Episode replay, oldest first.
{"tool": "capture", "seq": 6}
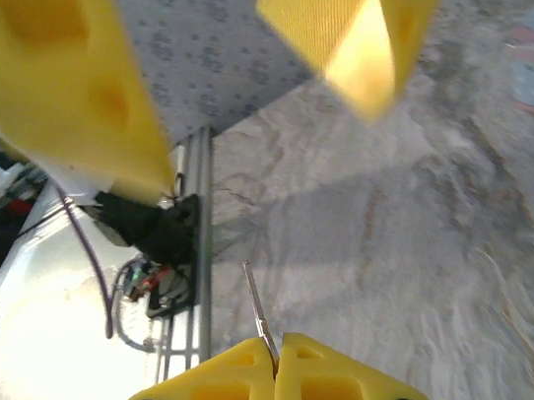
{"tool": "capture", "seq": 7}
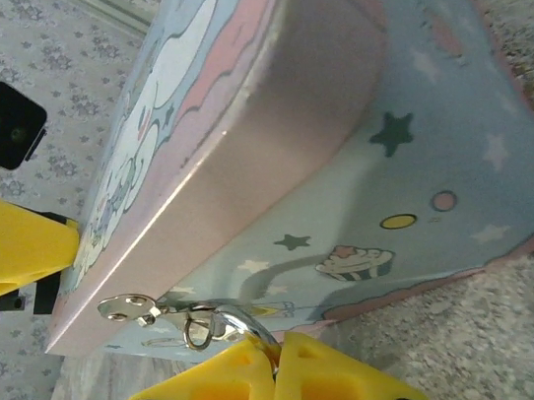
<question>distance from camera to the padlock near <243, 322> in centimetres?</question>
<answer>Roughly 9.1 cm.</answer>
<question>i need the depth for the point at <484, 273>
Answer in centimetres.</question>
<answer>Roughly 8.9 cm.</answer>
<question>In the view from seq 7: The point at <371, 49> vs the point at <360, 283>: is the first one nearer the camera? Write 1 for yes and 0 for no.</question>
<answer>1</answer>
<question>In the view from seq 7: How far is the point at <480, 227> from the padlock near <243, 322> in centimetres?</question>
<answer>Roughly 5.5 cm.</answer>
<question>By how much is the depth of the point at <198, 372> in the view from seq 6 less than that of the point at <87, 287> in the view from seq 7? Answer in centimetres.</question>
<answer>2.6 cm.</answer>
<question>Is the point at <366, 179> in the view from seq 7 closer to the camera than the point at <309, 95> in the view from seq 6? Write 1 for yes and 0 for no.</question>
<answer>1</answer>
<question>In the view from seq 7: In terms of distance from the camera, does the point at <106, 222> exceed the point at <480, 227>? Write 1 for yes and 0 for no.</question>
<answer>1</answer>
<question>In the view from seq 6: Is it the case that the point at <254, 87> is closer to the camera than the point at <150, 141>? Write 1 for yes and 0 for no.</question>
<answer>0</answer>
